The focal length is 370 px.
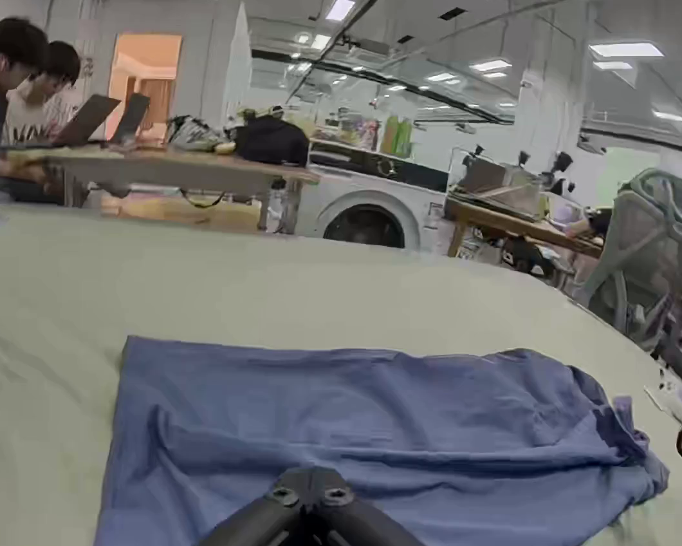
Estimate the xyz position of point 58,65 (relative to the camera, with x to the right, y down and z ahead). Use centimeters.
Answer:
(-109.5, -87.9, 103.3)

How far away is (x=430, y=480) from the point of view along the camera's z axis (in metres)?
0.288

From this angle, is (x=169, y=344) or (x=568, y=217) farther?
(x=568, y=217)

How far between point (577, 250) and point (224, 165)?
1688 millimetres

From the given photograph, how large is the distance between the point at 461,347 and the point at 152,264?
0.559 m

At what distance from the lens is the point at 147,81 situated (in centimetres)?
492.1

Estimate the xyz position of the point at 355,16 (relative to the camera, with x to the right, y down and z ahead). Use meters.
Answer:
(0.398, -5.078, 6.175)

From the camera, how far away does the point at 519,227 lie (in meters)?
1.556

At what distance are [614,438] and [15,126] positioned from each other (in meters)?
2.058

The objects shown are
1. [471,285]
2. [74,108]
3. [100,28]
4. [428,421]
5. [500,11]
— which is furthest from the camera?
[500,11]

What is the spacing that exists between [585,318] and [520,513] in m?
0.919

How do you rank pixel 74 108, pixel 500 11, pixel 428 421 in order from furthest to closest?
pixel 500 11 > pixel 74 108 > pixel 428 421

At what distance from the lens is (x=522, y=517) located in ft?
0.854

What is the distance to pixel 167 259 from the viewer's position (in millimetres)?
645

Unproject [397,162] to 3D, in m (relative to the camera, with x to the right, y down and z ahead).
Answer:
(0.221, -0.423, 1.364)

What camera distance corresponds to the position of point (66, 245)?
0.590 metres

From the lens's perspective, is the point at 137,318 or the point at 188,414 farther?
the point at 137,318

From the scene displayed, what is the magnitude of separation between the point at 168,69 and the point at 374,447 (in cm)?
641.6

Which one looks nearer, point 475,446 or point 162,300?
point 475,446

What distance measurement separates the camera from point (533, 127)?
5.802m

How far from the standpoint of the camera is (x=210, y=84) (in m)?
5.185

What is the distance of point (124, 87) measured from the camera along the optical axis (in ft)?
15.826

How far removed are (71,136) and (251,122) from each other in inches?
24.49
